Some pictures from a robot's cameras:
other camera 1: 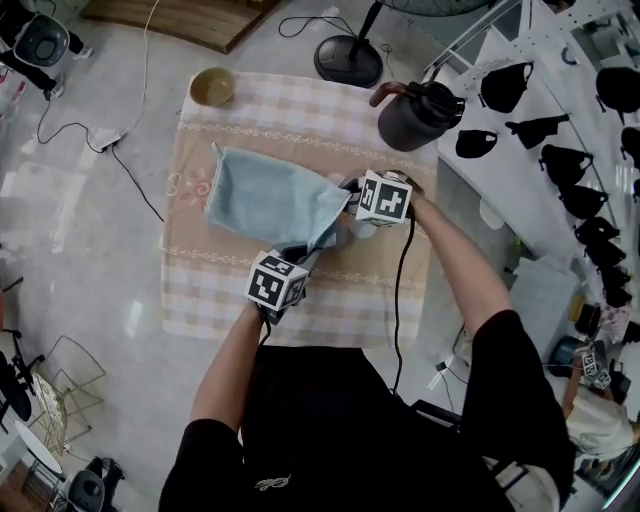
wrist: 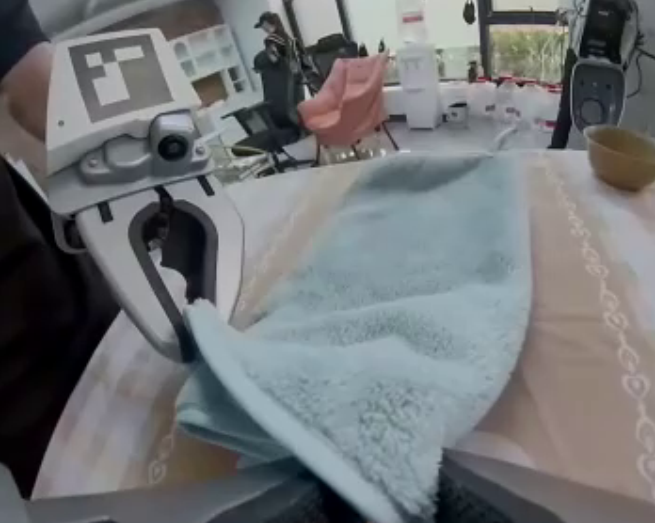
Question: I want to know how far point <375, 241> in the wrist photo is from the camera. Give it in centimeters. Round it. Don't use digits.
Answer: twenty-three centimetres

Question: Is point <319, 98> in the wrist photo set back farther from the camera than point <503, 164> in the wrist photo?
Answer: yes

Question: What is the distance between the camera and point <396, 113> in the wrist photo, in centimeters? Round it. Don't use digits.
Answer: three hundred nine centimetres

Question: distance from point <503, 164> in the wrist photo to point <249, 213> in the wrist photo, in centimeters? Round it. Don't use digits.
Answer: thirty-three centimetres

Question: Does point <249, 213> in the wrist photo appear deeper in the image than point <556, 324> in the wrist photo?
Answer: yes

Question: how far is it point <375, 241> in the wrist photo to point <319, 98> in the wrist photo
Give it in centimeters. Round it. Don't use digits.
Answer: two hundred fifty-nine centimetres

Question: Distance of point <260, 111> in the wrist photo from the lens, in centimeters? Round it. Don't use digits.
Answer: two hundred thirty-six centimetres

